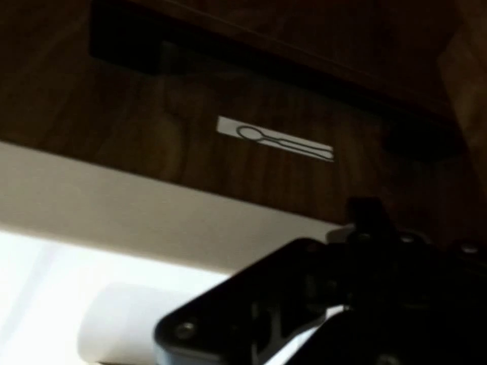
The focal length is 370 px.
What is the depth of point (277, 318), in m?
0.107
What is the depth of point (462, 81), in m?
0.245
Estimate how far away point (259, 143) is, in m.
0.209
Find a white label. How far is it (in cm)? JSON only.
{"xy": [275, 138], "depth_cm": 21.6}
